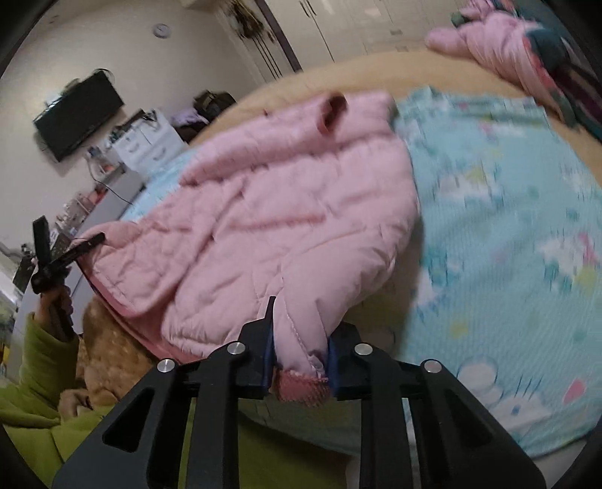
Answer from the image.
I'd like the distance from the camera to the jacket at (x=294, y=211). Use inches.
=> 10.9 in
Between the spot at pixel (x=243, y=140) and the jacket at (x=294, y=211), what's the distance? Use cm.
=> 26.8 cm
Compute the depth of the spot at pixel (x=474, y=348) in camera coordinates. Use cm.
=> 12.7 cm
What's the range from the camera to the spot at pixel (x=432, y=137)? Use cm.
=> 31.0 cm
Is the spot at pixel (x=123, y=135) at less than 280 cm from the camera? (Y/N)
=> Y
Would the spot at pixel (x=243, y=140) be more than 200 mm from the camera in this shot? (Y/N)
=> Y
